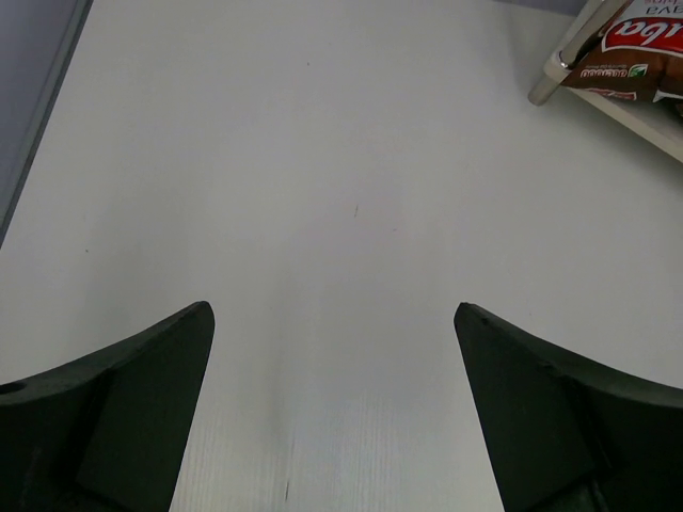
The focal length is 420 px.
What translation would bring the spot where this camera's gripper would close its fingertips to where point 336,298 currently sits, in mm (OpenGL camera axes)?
(-5, -19, -267)

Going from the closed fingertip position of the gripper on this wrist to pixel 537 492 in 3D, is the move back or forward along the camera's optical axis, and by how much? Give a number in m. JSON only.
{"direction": "back", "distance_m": 0.058}

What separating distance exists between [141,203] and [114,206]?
0.025m

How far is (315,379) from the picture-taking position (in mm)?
385

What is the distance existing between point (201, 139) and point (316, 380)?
28.6 centimetres

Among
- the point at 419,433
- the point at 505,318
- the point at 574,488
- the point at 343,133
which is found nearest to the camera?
the point at 574,488

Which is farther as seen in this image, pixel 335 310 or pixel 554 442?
pixel 335 310

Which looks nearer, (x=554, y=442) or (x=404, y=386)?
(x=554, y=442)

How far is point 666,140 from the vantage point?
486 mm

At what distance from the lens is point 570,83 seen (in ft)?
1.571

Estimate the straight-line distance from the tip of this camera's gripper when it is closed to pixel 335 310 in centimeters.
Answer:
26.3

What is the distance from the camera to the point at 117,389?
85 mm

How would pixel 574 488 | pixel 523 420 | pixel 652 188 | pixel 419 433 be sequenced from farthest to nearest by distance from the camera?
pixel 652 188
pixel 419 433
pixel 523 420
pixel 574 488

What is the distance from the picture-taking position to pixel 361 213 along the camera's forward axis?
455 millimetres

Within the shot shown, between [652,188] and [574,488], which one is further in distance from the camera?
[652,188]

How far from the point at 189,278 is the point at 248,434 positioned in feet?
0.504

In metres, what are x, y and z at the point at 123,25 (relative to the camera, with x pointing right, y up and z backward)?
(-0.265, 0.283, -0.495)

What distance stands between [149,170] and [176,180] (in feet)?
0.098

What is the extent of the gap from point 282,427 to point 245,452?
0.036m

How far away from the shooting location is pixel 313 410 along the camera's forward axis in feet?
1.229

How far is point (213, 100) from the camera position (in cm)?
47.7

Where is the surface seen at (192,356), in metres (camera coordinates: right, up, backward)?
(-0.046, -0.030, -0.127)

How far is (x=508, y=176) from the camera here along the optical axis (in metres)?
0.508

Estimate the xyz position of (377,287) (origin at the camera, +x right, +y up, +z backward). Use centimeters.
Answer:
(3.5, -2.8, -42.7)

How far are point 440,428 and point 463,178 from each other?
281 millimetres

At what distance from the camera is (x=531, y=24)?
61.9 cm

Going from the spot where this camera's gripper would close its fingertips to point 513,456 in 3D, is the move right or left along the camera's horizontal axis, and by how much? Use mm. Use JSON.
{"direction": "right", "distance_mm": 44}
